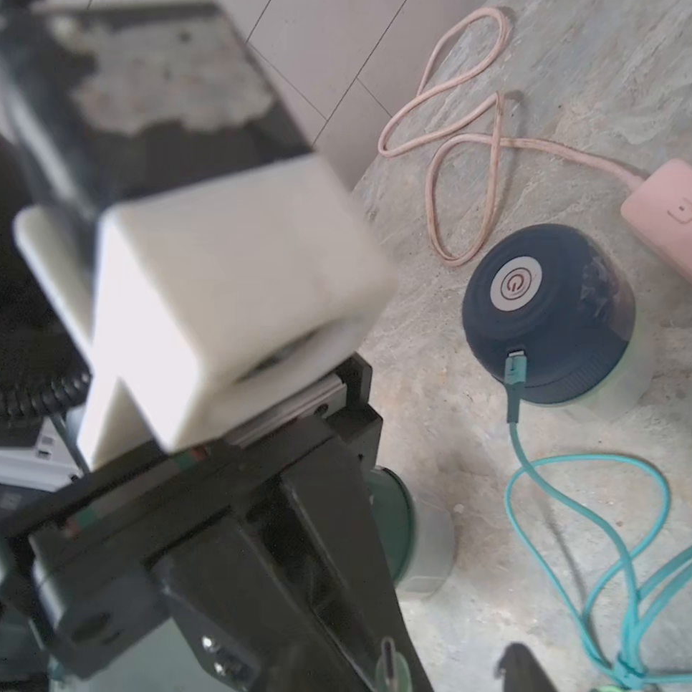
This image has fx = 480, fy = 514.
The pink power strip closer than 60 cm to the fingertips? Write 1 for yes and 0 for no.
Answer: 1
